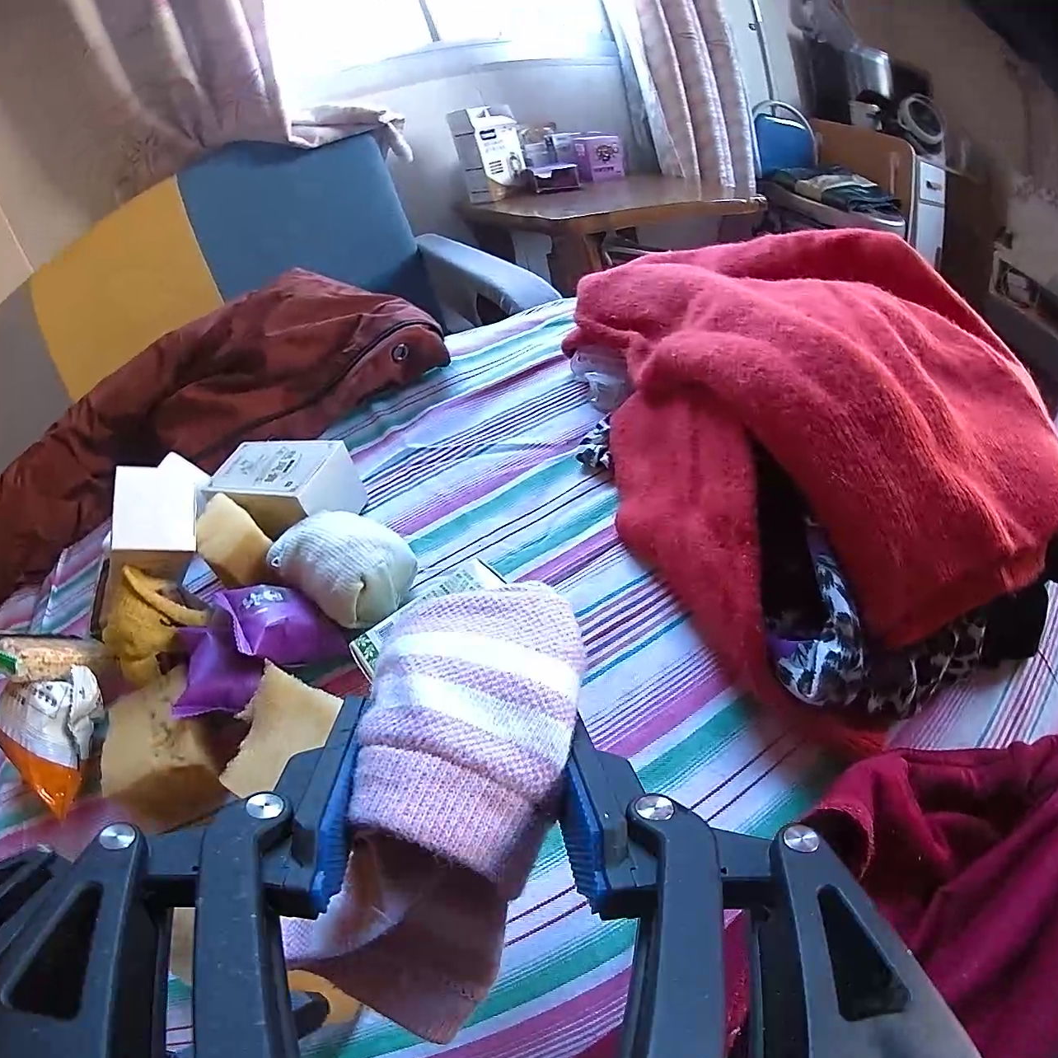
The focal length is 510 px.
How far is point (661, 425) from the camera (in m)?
0.251
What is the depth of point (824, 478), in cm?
15.3
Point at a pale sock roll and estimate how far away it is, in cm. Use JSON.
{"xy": [342, 559], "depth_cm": 23.7}
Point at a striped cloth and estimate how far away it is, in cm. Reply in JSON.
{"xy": [465, 461], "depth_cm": 33.1}
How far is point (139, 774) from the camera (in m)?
0.192
